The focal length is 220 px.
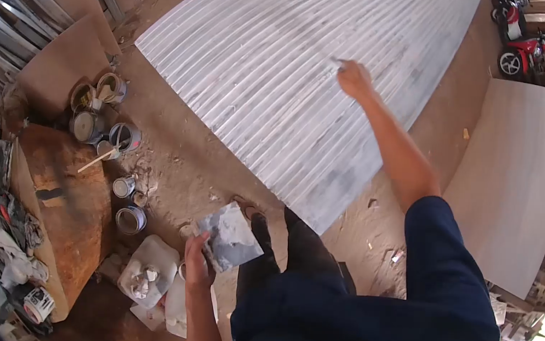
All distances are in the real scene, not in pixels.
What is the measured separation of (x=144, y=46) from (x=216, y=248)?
1.667ft

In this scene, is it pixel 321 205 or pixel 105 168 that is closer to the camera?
pixel 321 205

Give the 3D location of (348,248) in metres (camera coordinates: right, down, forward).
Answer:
(0.535, 0.568, 1.453)

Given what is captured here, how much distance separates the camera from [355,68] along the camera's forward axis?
418 mm

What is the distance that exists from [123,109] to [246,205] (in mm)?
976

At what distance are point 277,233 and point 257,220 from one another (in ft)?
1.100

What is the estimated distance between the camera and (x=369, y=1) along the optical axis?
51.7 cm

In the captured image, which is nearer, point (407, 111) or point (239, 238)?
point (239, 238)

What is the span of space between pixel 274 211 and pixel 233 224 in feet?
3.524

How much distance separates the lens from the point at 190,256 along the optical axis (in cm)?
35.4

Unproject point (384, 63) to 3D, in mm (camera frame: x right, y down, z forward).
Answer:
(338, -320, 548)

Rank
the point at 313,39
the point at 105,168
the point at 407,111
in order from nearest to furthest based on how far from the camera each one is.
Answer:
the point at 313,39 < the point at 407,111 < the point at 105,168

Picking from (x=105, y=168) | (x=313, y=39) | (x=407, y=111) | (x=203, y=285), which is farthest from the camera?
(x=105, y=168)

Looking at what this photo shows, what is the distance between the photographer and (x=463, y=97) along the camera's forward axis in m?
1.624

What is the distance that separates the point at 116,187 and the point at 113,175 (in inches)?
3.25

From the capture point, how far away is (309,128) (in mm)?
530

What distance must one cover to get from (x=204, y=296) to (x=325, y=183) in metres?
0.392

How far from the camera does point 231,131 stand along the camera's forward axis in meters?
0.499

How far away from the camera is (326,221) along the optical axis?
1.880 feet

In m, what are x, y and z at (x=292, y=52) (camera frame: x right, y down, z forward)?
(0.047, -0.293, 0.495)

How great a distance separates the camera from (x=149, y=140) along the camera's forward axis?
1.152 metres

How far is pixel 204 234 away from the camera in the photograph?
369 mm

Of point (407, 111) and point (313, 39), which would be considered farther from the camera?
point (407, 111)
